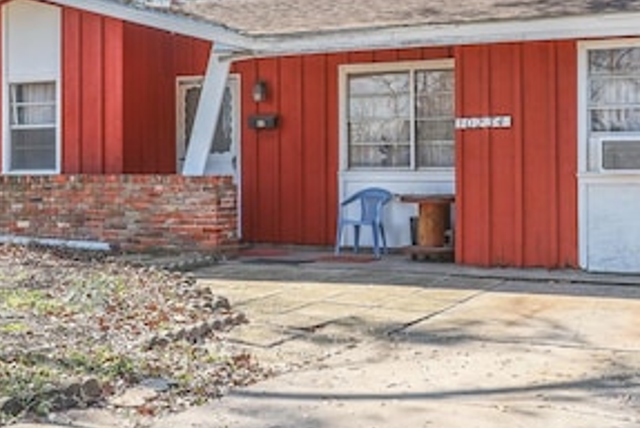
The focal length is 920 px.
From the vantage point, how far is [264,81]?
11465mm

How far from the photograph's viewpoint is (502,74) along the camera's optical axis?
9165mm

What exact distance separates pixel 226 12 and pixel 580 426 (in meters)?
10.0

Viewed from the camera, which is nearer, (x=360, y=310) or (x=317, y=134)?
(x=360, y=310)

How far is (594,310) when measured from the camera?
7.08 metres

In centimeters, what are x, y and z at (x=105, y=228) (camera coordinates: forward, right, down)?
(1098, -253, 16)

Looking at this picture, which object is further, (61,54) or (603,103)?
(61,54)

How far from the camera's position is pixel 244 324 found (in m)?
6.68

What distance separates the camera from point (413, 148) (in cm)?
1069

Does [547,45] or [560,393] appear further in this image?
[547,45]

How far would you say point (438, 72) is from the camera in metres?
10.6

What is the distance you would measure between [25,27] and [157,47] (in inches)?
69.1

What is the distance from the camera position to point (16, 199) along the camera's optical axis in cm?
1167

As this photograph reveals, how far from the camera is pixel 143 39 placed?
1160cm

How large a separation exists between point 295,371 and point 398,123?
582cm

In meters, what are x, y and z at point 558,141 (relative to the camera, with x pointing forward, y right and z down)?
(8.95, 2.34, -0.72)

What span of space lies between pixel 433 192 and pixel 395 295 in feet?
9.53

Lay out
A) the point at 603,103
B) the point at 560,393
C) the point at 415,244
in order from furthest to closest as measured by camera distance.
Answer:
the point at 415,244 > the point at 603,103 > the point at 560,393

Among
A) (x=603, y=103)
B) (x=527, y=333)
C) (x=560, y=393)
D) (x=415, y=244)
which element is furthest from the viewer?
(x=415, y=244)

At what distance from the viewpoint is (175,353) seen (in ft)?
18.8

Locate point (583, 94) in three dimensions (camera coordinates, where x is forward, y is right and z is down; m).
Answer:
(8.86, 2.57, -1.17)

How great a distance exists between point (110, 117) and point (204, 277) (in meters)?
3.27

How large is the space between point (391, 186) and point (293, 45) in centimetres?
205
